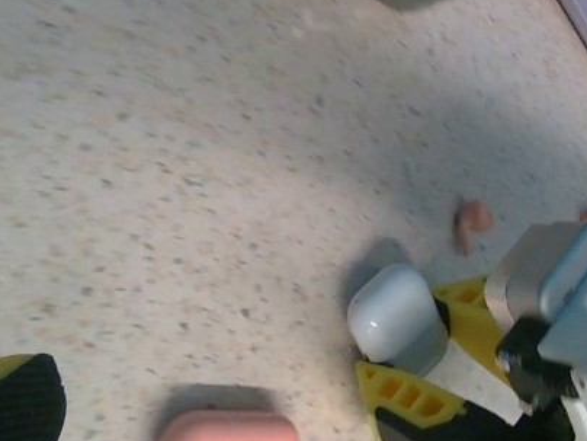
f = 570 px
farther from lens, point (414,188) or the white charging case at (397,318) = point (414,188)
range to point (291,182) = 26.3cm
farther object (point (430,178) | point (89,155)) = point (430,178)
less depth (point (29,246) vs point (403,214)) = point (29,246)
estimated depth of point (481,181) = 33.2cm
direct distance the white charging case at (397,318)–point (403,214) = 6.2cm
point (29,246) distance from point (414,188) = 18.8cm
